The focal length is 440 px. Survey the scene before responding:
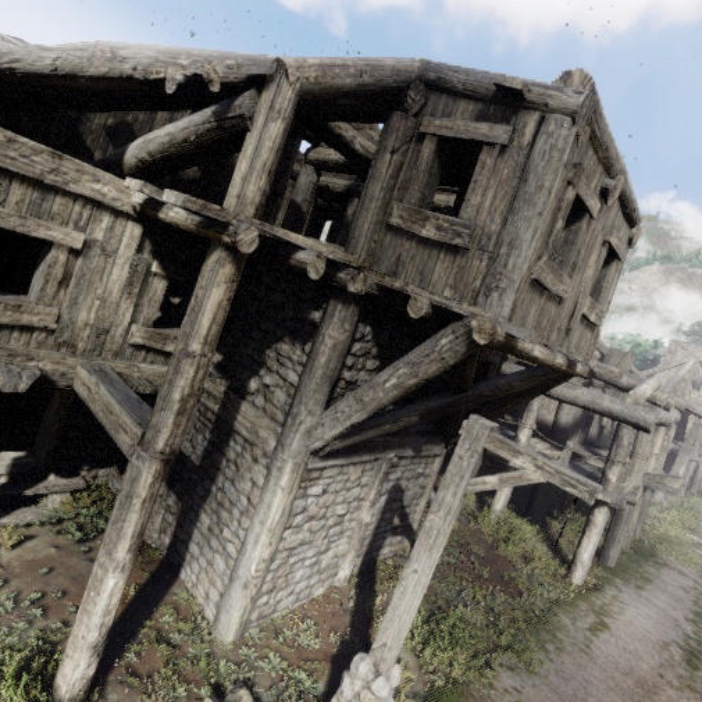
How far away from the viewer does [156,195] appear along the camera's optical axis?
5.42m

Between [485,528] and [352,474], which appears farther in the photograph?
[485,528]

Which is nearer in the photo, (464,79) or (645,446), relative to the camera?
(464,79)

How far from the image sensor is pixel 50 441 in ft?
28.5

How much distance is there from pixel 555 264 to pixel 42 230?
6.99 meters

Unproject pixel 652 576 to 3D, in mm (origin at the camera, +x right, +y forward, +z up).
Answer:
(8993, 13990, -6716)

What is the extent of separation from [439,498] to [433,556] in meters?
0.72

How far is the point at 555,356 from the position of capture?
706 cm

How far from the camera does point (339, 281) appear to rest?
6224 mm

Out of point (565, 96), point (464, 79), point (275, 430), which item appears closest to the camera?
point (565, 96)

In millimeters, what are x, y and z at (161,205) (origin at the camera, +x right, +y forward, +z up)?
(-2465, 5620, 1906)

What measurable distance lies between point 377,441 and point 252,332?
9.90 feet

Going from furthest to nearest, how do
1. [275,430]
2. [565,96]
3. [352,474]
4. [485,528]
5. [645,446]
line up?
[645,446], [485,528], [352,474], [275,430], [565,96]

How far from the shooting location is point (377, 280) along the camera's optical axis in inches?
248

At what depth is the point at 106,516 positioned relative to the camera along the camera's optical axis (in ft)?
29.3

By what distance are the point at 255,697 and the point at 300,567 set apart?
1.93 metres

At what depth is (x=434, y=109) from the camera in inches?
243

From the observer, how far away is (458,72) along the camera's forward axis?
592 cm

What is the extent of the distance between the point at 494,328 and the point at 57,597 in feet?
25.8

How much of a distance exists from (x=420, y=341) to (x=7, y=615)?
25.9 feet

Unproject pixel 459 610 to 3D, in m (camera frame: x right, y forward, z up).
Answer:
(2.19, 9.33, -5.28)

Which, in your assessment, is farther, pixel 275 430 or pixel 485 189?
pixel 275 430

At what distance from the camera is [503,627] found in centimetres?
932
